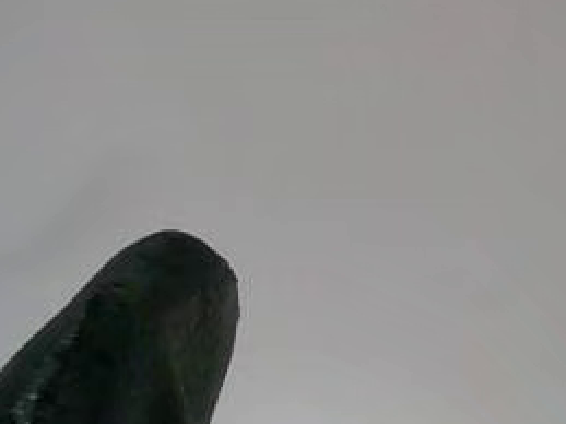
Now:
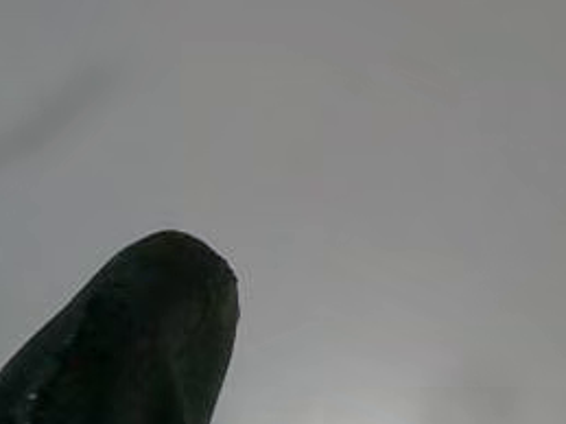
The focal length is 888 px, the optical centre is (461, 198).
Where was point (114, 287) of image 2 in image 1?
on the gripper
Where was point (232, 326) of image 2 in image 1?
on the gripper
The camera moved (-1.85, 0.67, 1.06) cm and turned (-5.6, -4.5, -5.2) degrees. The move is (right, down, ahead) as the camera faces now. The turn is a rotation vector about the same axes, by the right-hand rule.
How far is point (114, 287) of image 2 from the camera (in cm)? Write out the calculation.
In image 1: it moves with the camera, so can't triangulate
Depth: about 8.2 cm
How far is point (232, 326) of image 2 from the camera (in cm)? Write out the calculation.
In image 1: it moves with the camera, so can't triangulate
Depth: about 10.3 cm
